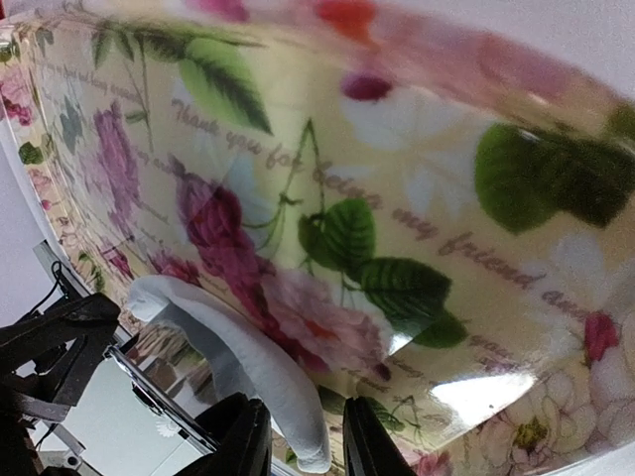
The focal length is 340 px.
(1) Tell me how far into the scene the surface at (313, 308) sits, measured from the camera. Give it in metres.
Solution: Somewhere near 0.075 m.
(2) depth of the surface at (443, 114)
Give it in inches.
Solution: It's about 1.5 in away.
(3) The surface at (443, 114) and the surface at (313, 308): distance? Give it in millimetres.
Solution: roughly 51 mm
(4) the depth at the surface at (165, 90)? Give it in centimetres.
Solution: 6.4 cm from the camera.
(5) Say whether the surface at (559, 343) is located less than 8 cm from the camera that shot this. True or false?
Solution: true
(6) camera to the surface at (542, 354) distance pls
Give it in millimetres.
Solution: Its depth is about 46 mm.
